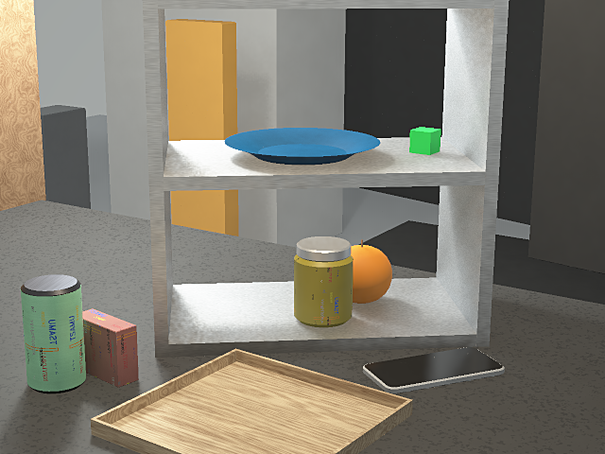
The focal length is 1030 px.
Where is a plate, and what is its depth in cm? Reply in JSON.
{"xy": [302, 145], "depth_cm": 137.4}
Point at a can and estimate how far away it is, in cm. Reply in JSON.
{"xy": [53, 333], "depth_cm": 113.6}
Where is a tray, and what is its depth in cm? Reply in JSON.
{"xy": [252, 411], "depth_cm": 111.0}
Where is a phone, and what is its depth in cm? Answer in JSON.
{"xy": [432, 370], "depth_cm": 120.7}
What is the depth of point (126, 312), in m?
1.413
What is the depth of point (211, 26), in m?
3.048
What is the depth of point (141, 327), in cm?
135.8
